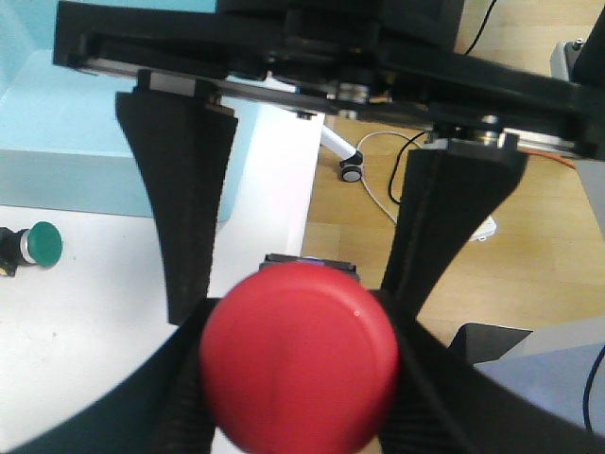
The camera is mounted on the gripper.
Relative to the camera, is the spot at pixel <319, 78> farther off than the spot at pixel <358, 228>? (Y/N)
=> N
Quick sanity check: the spot at pixel <550, 145> more than 5 cm out from the camera? (Y/N)
=> Y
Not the pixel distance, the real one: how far is the spot at pixel <295, 263> from the spot at pixel <582, 403>? Reply in plain English.
=> It's about 56.0 cm.
What distance separates the spot at pixel <295, 263> from the camera? Reply in plain English.
=> I'd say 9.7 cm.
I need to know: is the spot at pixel <582, 403> over 40 cm from the camera? (Y/N)
=> Y
What's the distance between the spot at pixel <319, 78> and the spot at pixel <358, 228>? Reply in plain English.
=> Approximately 114.8 cm.
What's the distance to the spot at pixel <323, 350> from the camera position? Reply in plain English.
=> 8.5 cm, roughly.
How far is the spot at pixel <561, 134> from where the picture was taken? Reply in plain English.
=> Roughly 13.0 cm from the viewpoint.
